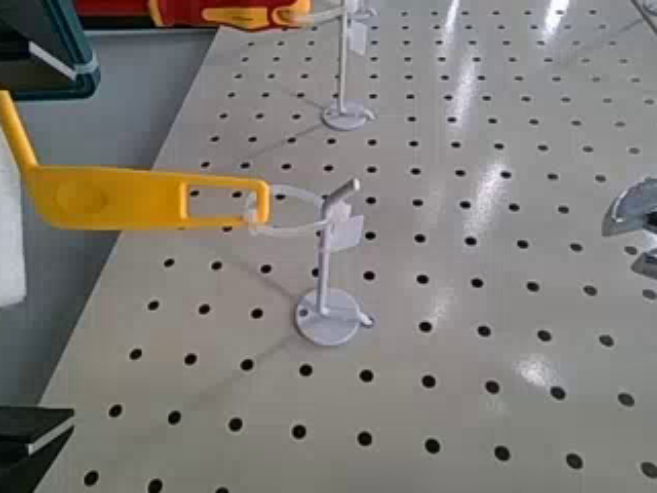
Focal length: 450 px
Operator: How far is point (393,239) from where the picture was taken? Round it.
Robot: 26 cm
Operator: Find the distance between point (438,251) and the camera. Round it.
Robot: 26 cm
Operator: distance camera point (124,249)
Round it.
Robot: 26 cm
Operator: Point (118,74) is how far from point (25,239)? Round it.
Robot: 22 cm
Operator: Could you estimate how far point (286,450) is from the camera? Round it.
Robot: 19 cm
